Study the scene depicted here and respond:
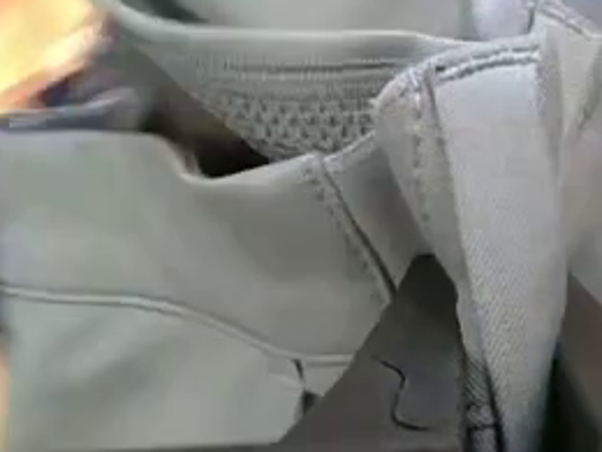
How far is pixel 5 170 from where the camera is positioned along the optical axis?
18.3 centimetres

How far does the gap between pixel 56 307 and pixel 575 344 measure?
5.33 inches

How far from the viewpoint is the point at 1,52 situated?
22.98 inches

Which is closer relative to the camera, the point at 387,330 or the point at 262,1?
the point at 387,330

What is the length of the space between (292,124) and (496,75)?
72 millimetres

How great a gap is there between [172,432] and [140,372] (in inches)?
0.59

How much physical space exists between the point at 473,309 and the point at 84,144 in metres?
0.12

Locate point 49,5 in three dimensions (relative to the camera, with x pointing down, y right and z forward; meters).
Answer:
(-0.151, -0.168, 0.535)

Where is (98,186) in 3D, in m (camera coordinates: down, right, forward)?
(-0.009, -0.043, 0.172)

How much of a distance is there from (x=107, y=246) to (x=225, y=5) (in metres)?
0.06

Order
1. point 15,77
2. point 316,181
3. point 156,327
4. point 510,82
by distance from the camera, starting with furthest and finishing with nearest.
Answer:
point 15,77
point 156,327
point 316,181
point 510,82

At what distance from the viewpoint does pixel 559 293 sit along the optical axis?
8.0 cm

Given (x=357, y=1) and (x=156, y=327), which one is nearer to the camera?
(x=357, y=1)

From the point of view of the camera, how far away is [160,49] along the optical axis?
15.6 cm

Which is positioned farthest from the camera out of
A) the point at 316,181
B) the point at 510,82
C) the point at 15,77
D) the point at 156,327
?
the point at 15,77

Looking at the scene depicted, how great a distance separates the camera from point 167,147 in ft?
0.52

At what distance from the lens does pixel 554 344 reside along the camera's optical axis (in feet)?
0.25

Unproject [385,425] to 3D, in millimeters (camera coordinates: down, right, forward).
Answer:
(16, 7, 63)

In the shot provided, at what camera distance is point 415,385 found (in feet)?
0.23

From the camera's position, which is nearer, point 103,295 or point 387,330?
point 387,330

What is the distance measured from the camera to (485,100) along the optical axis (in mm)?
75

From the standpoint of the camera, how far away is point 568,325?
0.258ft

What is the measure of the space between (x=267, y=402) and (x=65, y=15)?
0.42 metres
